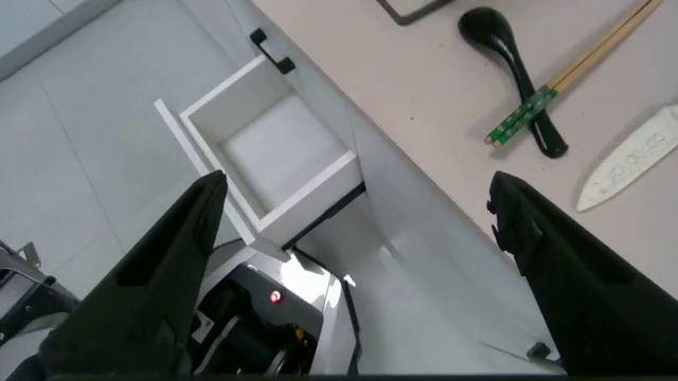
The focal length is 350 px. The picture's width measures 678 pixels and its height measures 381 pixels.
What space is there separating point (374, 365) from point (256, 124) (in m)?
0.740

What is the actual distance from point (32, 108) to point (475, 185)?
193.0cm

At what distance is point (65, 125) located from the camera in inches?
56.83

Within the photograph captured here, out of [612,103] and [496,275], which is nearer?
[612,103]

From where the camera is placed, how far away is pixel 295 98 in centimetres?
83.2

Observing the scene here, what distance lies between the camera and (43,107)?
1.496 metres

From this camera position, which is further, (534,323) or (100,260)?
(100,260)

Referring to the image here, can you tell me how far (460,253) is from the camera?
1.420 feet

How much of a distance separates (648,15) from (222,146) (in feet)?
2.539

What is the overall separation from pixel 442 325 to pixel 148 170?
115.4 cm

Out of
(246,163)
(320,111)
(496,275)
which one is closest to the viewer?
(496,275)

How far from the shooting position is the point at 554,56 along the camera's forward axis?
31.8 centimetres

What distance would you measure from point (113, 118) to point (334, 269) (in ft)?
3.619

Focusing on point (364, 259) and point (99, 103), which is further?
point (99, 103)

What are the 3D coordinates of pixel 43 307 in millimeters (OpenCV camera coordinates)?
(-348, 139, 412)

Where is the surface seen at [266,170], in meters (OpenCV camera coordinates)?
(-0.157, -0.048, 0.798)

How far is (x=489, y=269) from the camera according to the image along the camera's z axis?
0.372 meters

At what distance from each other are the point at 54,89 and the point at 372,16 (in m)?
1.737

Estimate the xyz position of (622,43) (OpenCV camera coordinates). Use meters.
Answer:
(0.269, -0.138, 0.313)

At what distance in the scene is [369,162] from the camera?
52.3 centimetres

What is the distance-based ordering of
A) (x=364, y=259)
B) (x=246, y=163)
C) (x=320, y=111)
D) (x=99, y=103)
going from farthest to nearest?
(x=99, y=103), (x=364, y=259), (x=246, y=163), (x=320, y=111)

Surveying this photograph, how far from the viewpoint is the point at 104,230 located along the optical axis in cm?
127.3

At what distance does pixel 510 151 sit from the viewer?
29.2 centimetres
